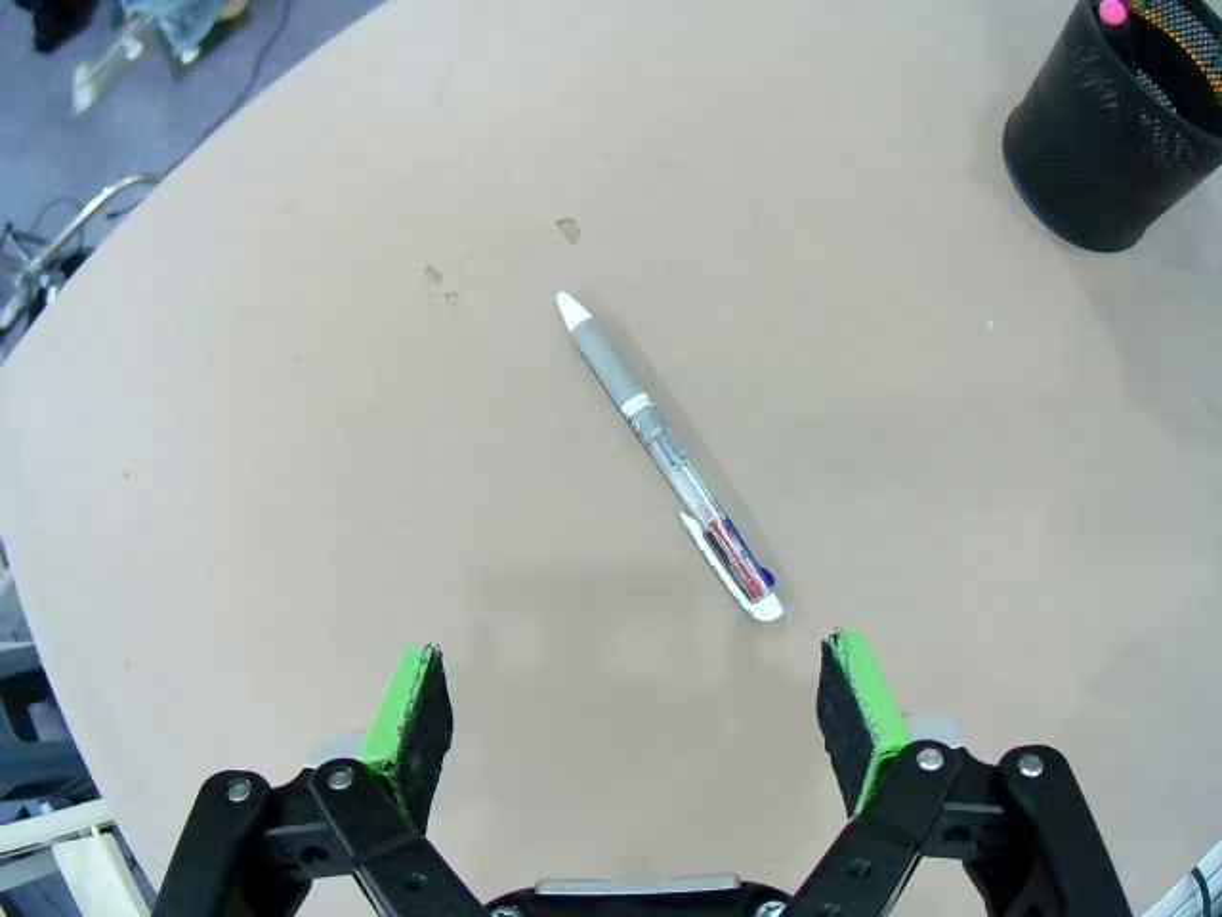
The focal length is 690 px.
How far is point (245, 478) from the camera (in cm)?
27.0
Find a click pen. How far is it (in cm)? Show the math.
Position in the image: (667, 455)
Opposite edges: (555, 299), (775, 619)
Span in pixels = √((775 - 555)² + (619 - 299)²) = 388 px
True span ≈ 14.0 cm
Depth = focal length · true span / span in pixels = 690 · 14.0 / 388 = 24.9 cm
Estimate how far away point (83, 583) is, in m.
0.28
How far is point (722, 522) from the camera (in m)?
0.23
